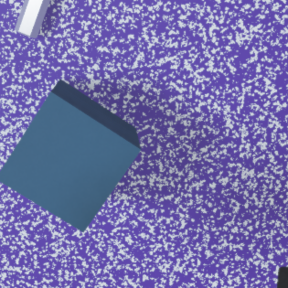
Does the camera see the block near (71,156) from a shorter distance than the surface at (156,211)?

yes

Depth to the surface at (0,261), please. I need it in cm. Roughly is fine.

approximately 21 centimeters

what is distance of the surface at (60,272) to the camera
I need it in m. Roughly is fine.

approximately 0.21 meters

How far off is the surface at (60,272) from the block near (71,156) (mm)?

approximately 65 millimeters

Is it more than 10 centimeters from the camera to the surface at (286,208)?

yes

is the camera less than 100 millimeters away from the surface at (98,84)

no

